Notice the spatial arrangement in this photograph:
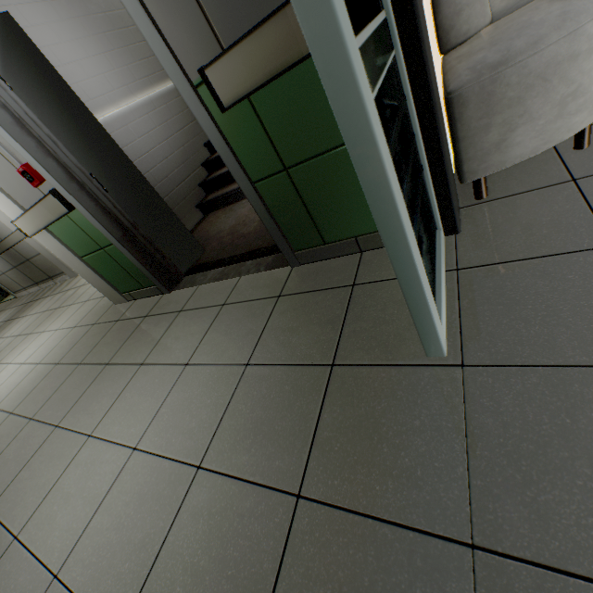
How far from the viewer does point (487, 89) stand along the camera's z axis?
124cm

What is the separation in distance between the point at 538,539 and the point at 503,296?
76 centimetres

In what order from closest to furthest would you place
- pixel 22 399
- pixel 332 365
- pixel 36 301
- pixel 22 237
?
pixel 332 365 < pixel 22 399 < pixel 22 237 < pixel 36 301

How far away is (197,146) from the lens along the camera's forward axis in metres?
4.38

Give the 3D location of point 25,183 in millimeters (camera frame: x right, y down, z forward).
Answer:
(-2112, -877, 2311)

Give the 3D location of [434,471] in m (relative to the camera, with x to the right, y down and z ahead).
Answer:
(0.39, 0.50, 0.85)

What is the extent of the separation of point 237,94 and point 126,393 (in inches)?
72.9

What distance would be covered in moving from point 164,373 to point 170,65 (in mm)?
1647

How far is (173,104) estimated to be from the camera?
4102 mm

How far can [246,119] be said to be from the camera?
143 centimetres

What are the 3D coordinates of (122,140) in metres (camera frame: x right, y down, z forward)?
(-2.01, -1.81, 3.43)

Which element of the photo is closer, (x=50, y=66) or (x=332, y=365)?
(x=332, y=365)

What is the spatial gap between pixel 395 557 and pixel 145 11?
6.85 ft

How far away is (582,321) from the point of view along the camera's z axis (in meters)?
0.94

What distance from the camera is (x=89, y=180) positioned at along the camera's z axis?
7.52ft

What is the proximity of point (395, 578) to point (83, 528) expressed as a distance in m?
1.36

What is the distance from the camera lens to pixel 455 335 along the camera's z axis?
1113mm

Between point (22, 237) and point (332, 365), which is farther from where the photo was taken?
point (22, 237)

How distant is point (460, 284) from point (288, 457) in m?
0.99

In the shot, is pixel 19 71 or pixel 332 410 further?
pixel 19 71

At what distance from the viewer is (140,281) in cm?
286

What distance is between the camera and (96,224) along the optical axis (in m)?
2.37

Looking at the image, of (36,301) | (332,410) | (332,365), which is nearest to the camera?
(332,410)
